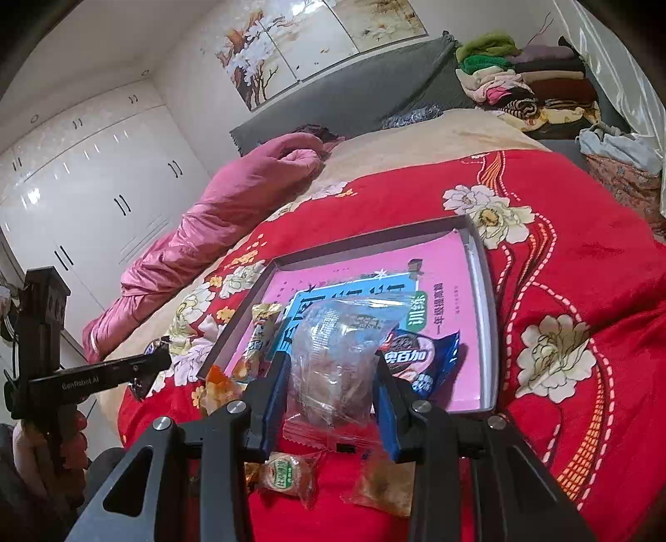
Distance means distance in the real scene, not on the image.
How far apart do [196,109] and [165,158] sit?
66.7cm

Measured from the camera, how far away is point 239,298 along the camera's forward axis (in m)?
0.387

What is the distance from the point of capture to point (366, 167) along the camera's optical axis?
2.491 feet

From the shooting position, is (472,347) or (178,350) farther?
(178,350)

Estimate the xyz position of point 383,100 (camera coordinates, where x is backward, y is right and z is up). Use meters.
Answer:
(-1.489, 0.398, 1.431)

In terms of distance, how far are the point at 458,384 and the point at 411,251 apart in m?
0.182

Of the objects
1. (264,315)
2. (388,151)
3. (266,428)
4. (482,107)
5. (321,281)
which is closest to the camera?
(266,428)

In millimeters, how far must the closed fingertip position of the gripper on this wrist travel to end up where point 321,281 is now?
223

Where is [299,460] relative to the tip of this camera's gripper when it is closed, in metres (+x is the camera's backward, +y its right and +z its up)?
(-0.031, -0.024, -0.090)

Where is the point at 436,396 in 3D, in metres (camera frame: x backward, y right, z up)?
(-0.160, 0.075, -0.074)

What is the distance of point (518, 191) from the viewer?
0.947 feet

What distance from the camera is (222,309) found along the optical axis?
378mm

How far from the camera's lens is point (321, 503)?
0.460 feet

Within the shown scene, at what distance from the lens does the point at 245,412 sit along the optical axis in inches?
2.82

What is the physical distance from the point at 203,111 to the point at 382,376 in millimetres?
3163

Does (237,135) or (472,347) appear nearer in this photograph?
(472,347)

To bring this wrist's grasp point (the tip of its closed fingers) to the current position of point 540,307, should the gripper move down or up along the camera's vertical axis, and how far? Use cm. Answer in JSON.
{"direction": "up", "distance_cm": 2.5}

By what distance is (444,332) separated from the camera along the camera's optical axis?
19.8cm

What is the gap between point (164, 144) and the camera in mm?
2080

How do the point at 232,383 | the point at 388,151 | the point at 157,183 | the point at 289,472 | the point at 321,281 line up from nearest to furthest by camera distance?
the point at 289,472, the point at 232,383, the point at 321,281, the point at 388,151, the point at 157,183

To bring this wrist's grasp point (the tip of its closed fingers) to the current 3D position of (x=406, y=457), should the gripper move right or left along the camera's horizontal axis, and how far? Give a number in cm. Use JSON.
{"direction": "right", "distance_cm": 2.1}

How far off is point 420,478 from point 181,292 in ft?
2.748

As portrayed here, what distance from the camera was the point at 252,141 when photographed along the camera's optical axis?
2.049 metres

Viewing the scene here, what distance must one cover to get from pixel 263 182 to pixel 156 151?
2383 millimetres

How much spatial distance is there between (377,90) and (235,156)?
5.365ft

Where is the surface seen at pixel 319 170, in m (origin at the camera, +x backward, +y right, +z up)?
(-1.078, -0.049, 0.553)
